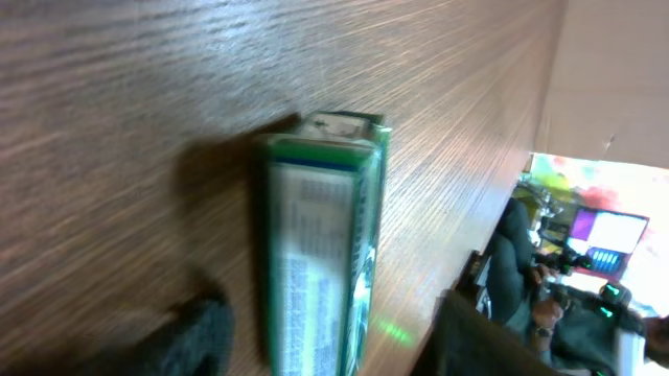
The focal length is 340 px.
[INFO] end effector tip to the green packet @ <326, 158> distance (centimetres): 5
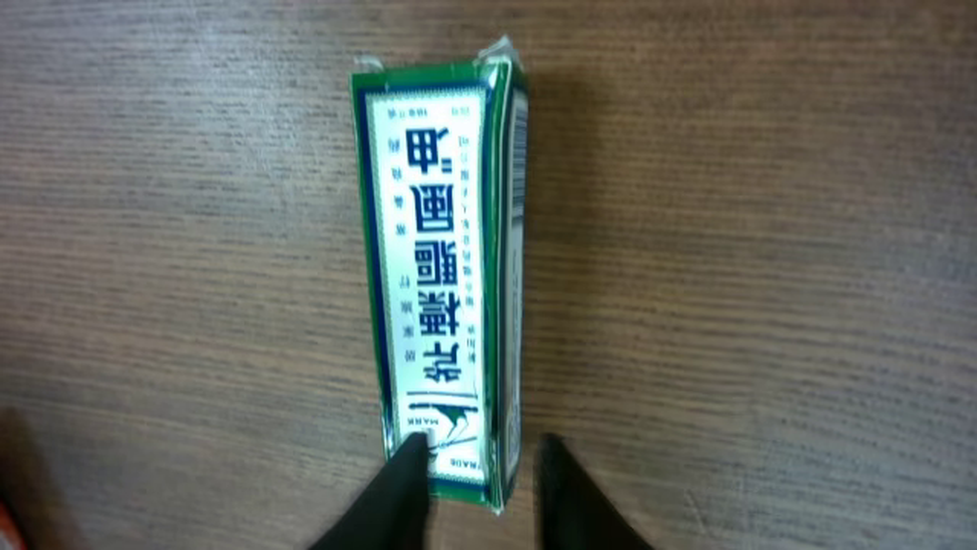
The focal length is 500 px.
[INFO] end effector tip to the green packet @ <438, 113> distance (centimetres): 6
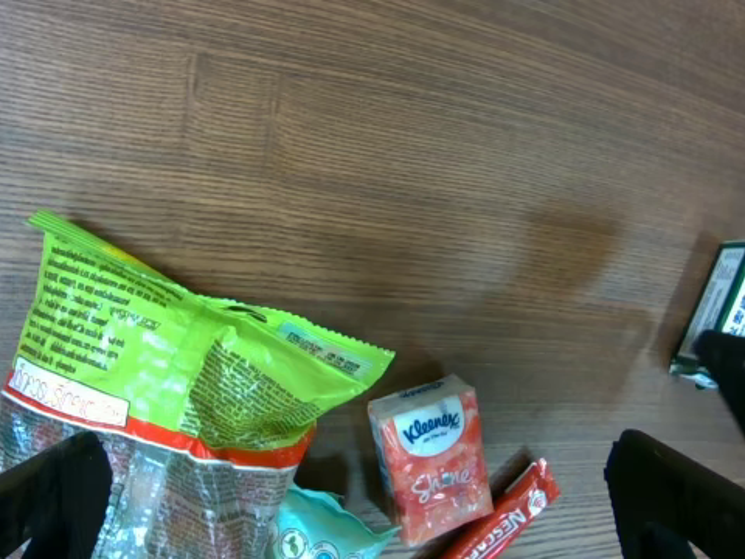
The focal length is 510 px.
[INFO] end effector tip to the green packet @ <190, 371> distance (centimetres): 11
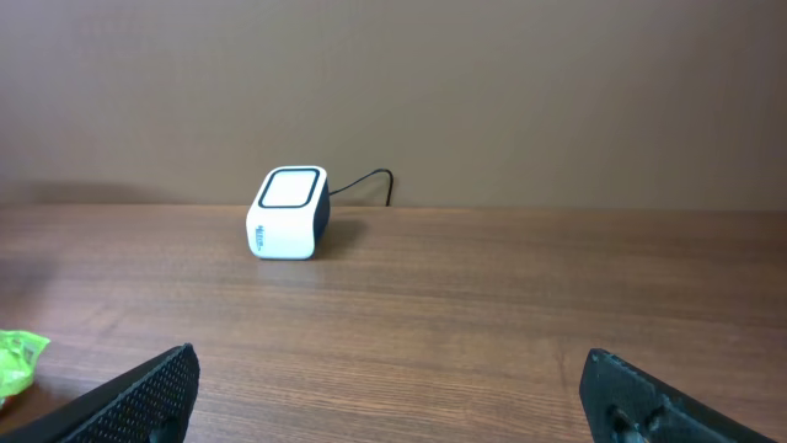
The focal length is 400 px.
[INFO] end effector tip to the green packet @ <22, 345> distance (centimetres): 37
